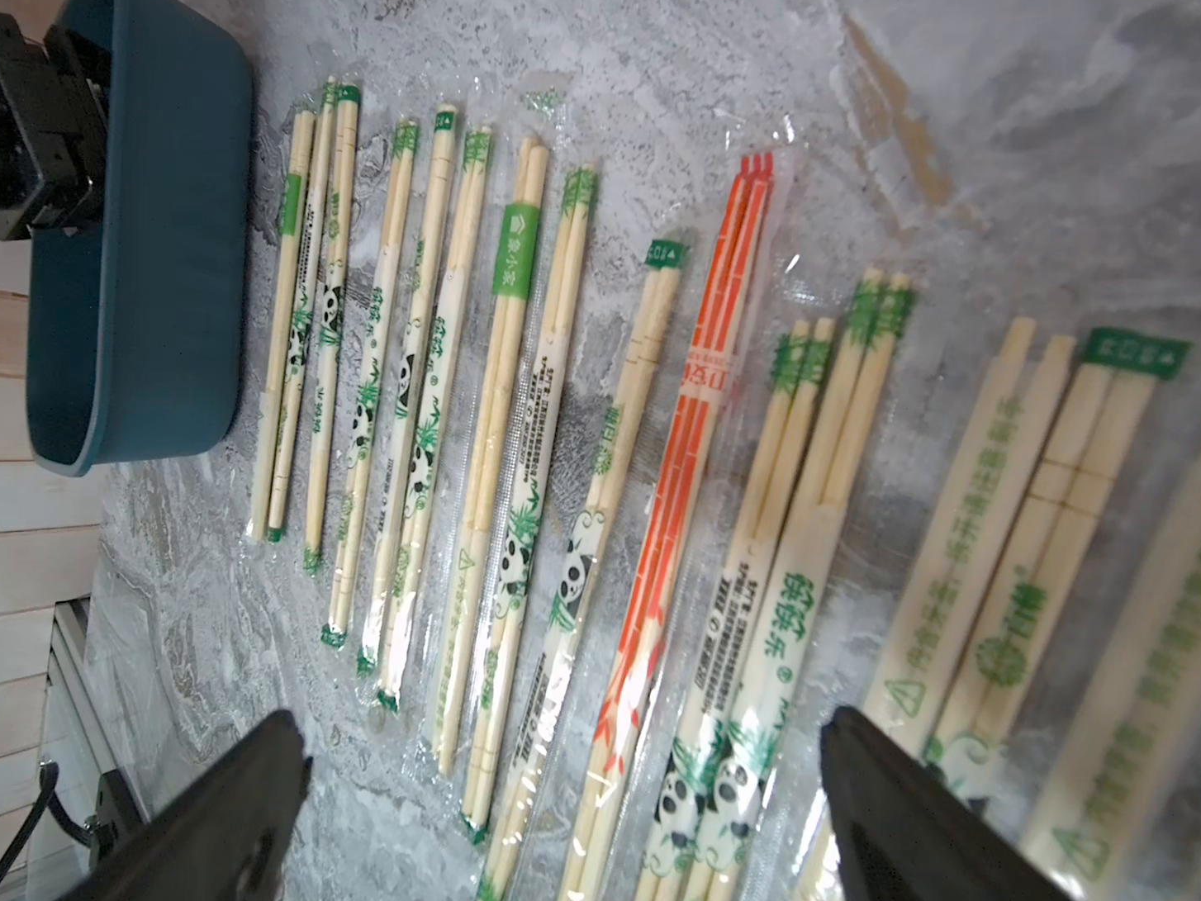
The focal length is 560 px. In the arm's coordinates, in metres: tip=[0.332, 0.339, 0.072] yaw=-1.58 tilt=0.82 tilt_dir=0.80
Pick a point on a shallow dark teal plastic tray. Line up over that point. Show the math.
Shallow dark teal plastic tray: at (133, 315)
Going straight down, the gripper lands at: (708, 662)
Error right in the picture: about -0.249 m
Error up in the picture: about 0.108 m
Picture right, in the arm's axes = (cos(yaw), sin(yaw)) = (cos(-1.58), sin(-1.58)) = (-0.009, -1.000)
Picture up, in the arm's axes = (-sin(yaw), cos(yaw)) = (1.000, -0.009)
Move = error right * picture right + error up * picture up = -0.249 * (-0.009, -1.000) + 0.108 * (1.000, -0.009) = (0.110, 0.248) m
Target = tip + move = (0.332, 0.339) + (0.110, 0.248) = (0.442, 0.587) m
Length of the move = sqrt(0.110^2 + 0.248^2) = 0.271 m
Already lined up (within 0.02 m)? 0.271 >= 0.02, so no
